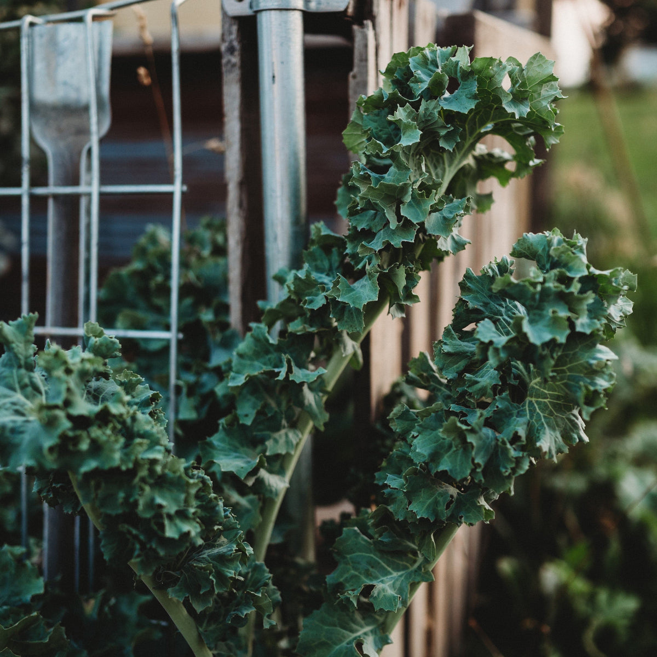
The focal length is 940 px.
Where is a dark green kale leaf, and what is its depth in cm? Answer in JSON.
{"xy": [378, 242], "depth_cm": 71.4}
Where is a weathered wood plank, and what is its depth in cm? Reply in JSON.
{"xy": [242, 170], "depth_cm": 86.4}
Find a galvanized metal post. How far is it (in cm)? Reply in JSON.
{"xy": [282, 138], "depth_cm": 81.5}
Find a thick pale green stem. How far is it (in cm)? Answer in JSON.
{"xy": [306, 429], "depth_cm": 79.9}
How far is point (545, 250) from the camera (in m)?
0.683
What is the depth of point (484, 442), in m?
0.671
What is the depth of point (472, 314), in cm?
70.7
